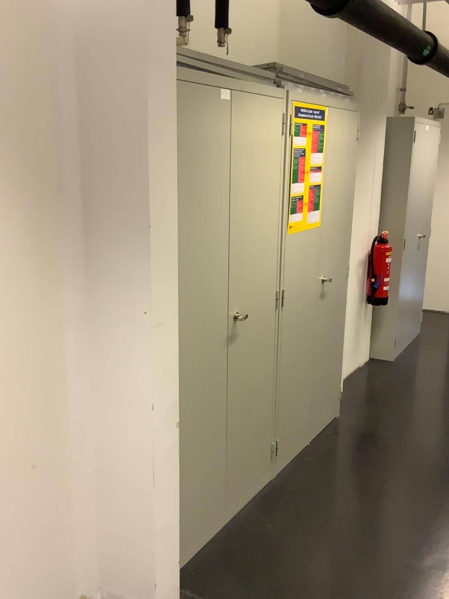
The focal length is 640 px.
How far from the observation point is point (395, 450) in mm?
3610

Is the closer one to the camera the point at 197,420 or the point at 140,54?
the point at 140,54

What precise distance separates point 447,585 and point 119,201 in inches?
75.0

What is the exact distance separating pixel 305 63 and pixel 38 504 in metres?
2.79

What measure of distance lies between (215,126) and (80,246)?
739 mm

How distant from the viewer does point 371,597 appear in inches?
93.5

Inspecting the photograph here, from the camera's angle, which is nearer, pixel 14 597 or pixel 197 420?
pixel 14 597

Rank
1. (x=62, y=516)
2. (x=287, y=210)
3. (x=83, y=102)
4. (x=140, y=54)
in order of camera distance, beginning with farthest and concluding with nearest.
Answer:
(x=287, y=210) > (x=62, y=516) > (x=83, y=102) > (x=140, y=54)

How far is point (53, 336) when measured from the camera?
204 cm

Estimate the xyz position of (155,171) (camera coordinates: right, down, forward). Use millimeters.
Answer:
(-212, -395, 1981)

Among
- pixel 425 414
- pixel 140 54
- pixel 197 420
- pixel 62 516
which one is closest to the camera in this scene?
pixel 140 54

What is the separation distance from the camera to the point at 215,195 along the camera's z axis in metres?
2.47

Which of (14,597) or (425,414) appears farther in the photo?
(425,414)

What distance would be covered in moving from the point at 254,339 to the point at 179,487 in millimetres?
787

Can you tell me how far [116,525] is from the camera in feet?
7.21

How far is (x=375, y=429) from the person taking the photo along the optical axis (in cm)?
389

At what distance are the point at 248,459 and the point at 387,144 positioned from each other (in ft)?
9.15

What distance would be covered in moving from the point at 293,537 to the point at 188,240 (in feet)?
4.52

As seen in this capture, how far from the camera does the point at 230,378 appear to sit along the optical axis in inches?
110

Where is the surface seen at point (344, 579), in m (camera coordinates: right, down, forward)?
(0.47, 1.10, 2.47)

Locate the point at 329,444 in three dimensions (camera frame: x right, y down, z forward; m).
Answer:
(0.61, 0.84, 3.68)

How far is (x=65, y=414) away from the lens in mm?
2141

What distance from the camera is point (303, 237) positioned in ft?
10.6
